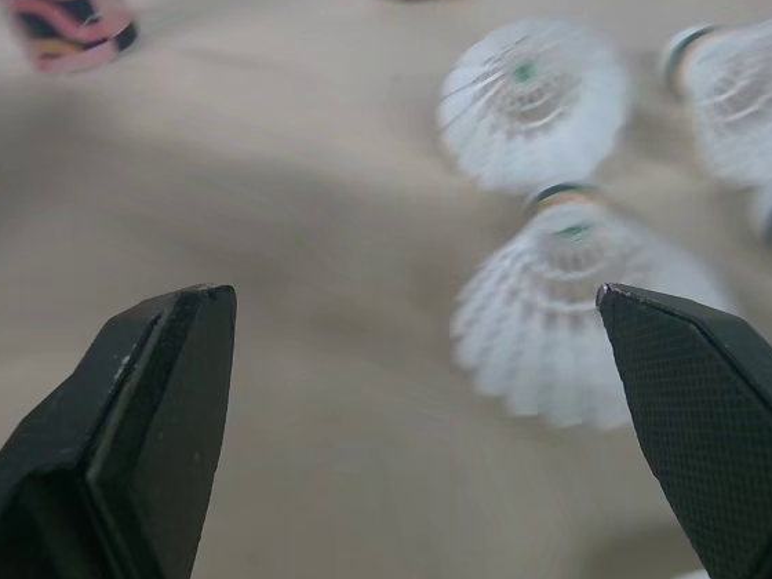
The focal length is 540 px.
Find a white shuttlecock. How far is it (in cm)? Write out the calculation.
Location: (534, 108)
Opposite edges: (440, 125), (629, 83)
Size in the image = sqrt((629 - 440)**2 + (125 - 83)**2) = 194 px
True size ~ 7.5 cm
Distance from the camera = focal length * true size / size in the image = 540 * 7.5 / 194 = 20.9 cm
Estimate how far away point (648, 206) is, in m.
0.196
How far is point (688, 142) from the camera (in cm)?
21.8
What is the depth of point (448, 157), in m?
0.225
